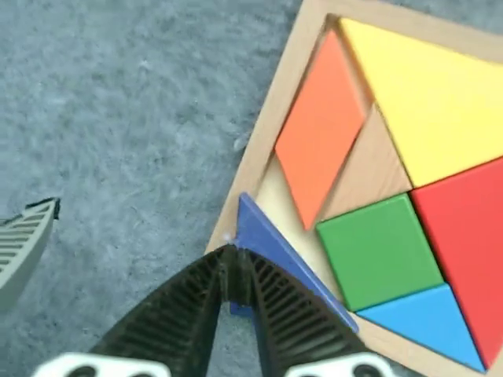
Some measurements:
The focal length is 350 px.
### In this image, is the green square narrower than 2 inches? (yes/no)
yes

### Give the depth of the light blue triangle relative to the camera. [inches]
5 inches.

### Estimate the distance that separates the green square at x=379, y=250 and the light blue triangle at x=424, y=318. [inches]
Around 1 inch.

